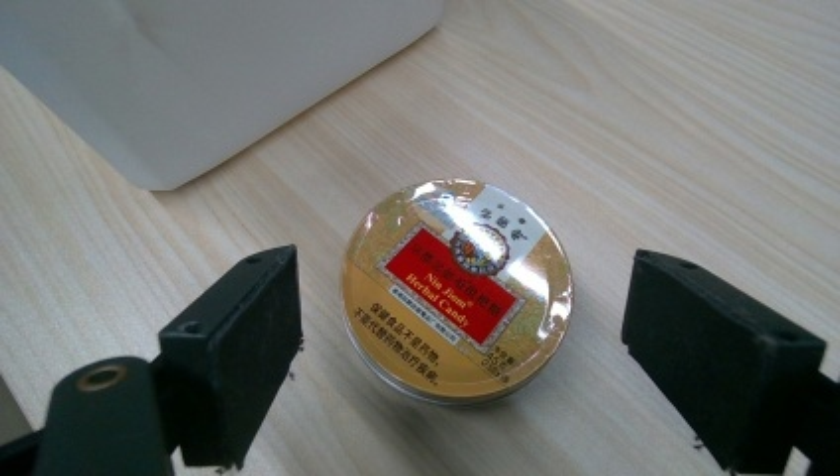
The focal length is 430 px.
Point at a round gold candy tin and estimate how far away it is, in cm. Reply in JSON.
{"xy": [456, 280], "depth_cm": 12.4}
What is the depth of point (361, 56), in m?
0.180
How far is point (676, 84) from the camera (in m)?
0.202
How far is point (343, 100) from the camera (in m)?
0.189
